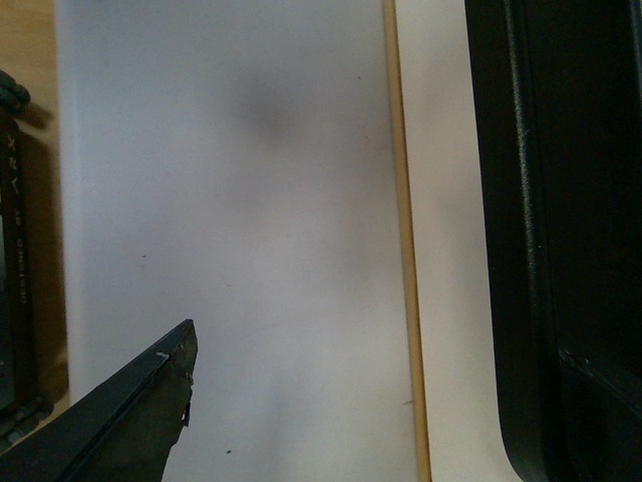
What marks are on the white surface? It has a few small dark specks on it.
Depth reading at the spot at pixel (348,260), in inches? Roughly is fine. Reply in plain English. Approximately 10 inches.
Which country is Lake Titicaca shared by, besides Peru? Lake Titicaca is shared by Peru and Bolivia.
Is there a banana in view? No, there isn't.
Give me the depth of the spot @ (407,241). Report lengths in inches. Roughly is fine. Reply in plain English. It's 10 inches away.
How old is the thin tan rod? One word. Unknown
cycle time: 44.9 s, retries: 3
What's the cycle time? The cycle time is 44.9 s.
